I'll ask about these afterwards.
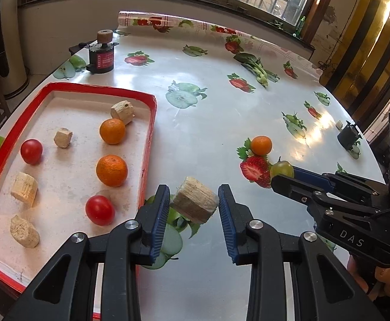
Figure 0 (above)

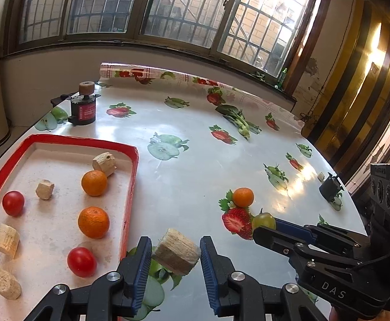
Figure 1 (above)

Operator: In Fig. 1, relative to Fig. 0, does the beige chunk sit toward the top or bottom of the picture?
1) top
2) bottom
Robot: 2
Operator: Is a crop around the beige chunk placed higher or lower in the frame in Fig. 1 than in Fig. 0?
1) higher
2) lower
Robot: 2
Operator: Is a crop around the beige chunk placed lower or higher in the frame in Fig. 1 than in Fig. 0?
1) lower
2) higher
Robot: 1
